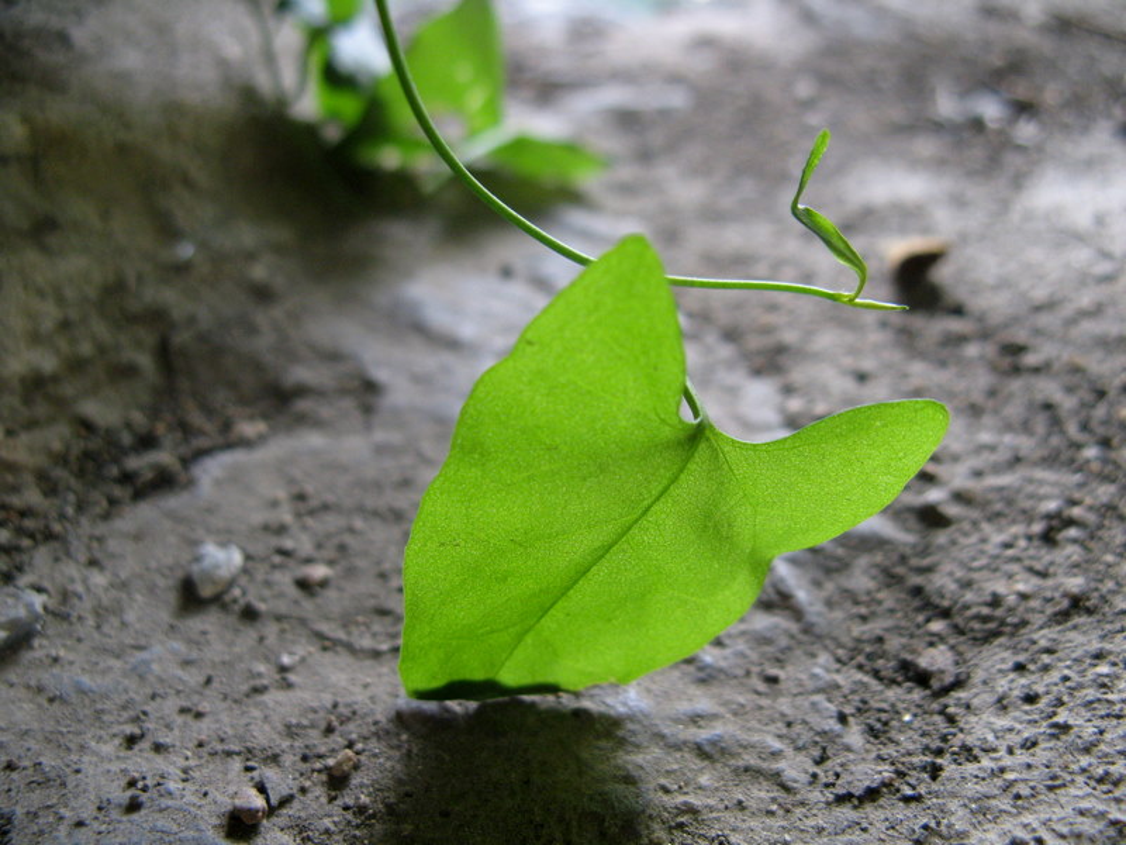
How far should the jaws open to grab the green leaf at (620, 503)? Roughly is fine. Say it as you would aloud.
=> twenty-eight millimetres
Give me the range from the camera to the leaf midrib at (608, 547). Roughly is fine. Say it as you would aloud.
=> one hundred five millimetres
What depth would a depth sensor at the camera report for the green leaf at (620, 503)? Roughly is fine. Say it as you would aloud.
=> one hundred four millimetres
